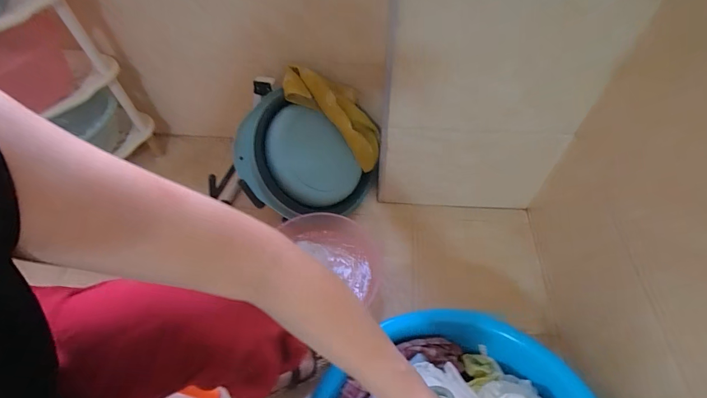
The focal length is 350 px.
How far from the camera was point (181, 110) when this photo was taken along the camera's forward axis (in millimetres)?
1068

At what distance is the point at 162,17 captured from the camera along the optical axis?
858 mm

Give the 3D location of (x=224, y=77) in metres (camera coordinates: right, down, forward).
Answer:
(-0.371, -0.350, 0.996)

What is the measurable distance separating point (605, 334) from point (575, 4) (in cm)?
60.1

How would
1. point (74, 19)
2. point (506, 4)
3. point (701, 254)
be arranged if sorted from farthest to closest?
point (74, 19) > point (506, 4) > point (701, 254)

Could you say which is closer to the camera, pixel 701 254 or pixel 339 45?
pixel 701 254

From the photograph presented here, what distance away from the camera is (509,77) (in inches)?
27.97

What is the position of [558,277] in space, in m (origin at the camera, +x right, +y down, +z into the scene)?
(0.452, 0.172, 0.761)

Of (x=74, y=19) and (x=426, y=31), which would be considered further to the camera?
(x=74, y=19)

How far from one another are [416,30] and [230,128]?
0.687 m

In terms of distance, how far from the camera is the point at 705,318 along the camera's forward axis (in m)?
0.438

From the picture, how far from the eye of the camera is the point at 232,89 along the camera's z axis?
1025 mm

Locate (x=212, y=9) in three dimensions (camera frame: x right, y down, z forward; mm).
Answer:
(-337, -452, 826)

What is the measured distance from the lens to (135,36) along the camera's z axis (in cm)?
89.6

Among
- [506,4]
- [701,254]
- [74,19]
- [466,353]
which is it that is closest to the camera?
[701,254]

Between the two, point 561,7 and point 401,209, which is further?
point 401,209

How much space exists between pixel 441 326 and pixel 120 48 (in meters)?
1.038

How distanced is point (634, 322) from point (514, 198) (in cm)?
38.3

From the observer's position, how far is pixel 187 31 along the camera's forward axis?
2.926 ft

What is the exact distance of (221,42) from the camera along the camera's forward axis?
908 mm

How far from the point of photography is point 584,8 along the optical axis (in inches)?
23.10

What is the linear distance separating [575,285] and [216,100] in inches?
41.70

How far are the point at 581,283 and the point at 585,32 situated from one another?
48.9 cm
